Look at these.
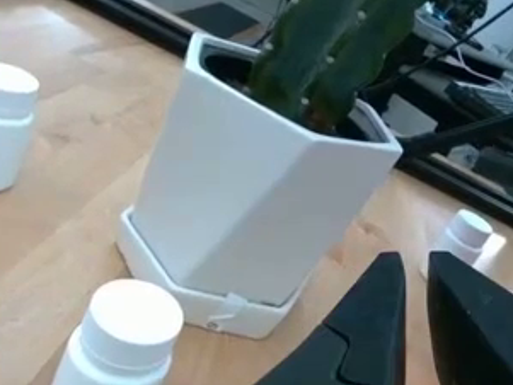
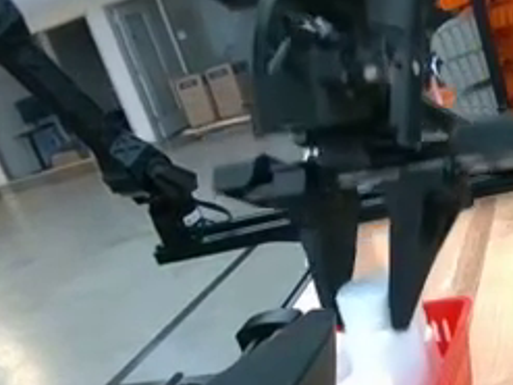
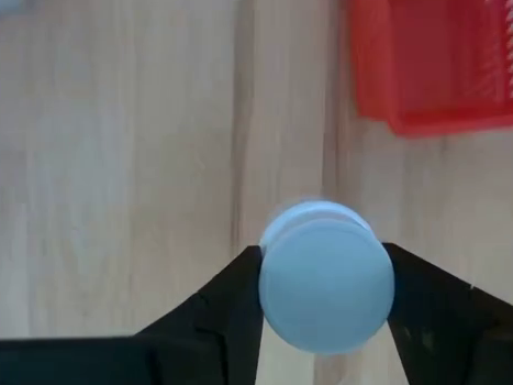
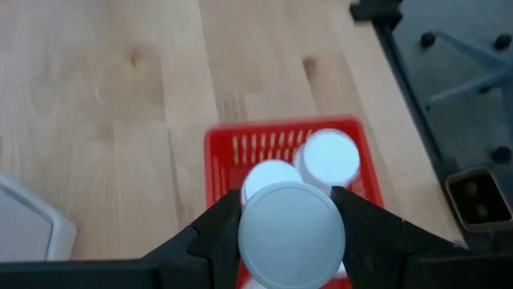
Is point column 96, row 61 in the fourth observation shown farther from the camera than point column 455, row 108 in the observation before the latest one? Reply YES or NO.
YES
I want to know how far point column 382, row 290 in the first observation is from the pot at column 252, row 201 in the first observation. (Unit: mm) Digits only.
206
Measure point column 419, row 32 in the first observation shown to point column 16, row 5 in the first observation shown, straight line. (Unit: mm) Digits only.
753
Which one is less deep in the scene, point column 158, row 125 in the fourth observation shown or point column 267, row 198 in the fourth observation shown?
point column 267, row 198 in the fourth observation shown
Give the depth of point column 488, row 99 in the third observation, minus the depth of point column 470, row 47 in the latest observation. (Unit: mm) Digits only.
-1033
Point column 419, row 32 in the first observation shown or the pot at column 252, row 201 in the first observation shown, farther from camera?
point column 419, row 32 in the first observation shown
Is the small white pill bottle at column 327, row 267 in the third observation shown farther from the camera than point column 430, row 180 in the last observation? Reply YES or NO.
NO
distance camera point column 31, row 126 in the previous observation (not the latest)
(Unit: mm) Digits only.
170
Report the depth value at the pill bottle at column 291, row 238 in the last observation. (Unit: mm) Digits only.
87
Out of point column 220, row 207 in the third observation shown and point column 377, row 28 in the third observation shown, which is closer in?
point column 377, row 28 in the third observation shown
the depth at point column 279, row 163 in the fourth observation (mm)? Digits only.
170
